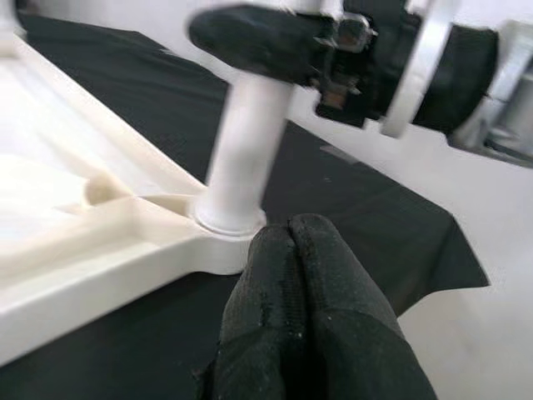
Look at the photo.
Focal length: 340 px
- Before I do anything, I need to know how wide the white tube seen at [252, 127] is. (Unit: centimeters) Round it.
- approximately 4 centimeters
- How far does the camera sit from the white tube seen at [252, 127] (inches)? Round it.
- approximately 8 inches
